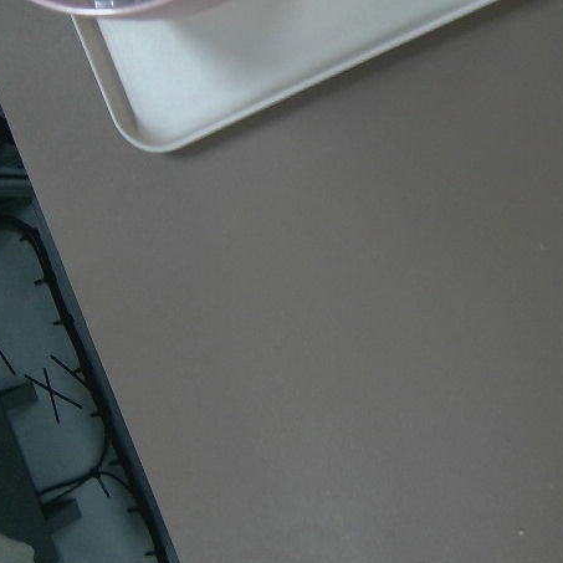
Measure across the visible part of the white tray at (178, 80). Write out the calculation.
Physical span ~ 23.4 cm
Edge pixels: (101, 89), (472, 11)
Span in pixels = sqrt((472 - 101)**2 + (89 - 11)**2) = 379 px
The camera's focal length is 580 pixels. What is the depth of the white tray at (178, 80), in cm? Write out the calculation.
Depth = focal length * physical span / span in pixels = 580 * 23.4 / 379 = 35.8 cm
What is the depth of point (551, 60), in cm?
31.4
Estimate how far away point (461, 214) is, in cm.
33.7
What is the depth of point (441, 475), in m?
0.365
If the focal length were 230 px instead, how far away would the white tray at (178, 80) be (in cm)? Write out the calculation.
Depth = focal length * physical span / span in pixels = 230 * 23.4 / 379 = 14.2 cm
